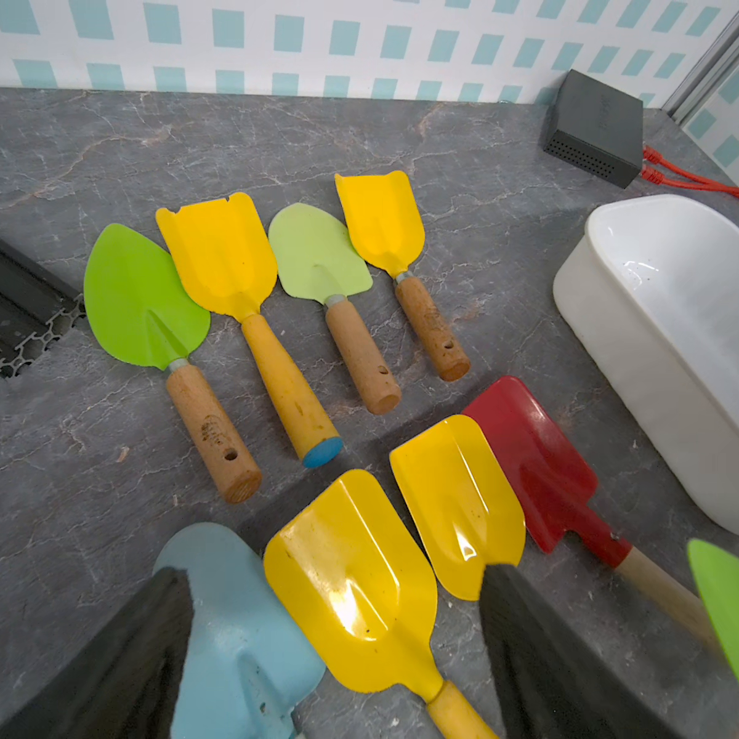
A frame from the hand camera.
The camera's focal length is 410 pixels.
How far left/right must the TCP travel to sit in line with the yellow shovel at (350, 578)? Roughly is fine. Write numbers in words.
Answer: Right by one centimetre
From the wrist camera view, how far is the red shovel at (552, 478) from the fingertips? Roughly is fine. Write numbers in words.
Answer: Twenty-two centimetres
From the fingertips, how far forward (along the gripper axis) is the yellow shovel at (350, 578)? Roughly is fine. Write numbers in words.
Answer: Eight centimetres
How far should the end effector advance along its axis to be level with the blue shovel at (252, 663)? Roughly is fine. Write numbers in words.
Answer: Five centimetres
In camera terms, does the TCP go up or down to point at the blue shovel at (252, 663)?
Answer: Down
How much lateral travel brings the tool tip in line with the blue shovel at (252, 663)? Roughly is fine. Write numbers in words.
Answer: Left by four centimetres
